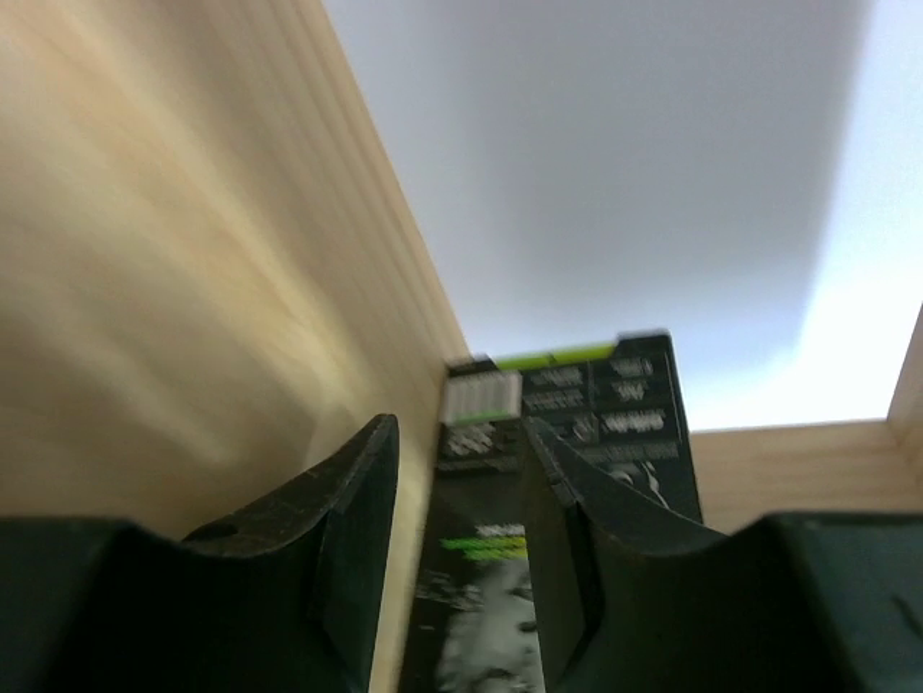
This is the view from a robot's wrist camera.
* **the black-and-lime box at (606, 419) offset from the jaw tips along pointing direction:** 0.03 meters
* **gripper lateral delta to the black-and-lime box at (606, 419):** right: 0.06 meters
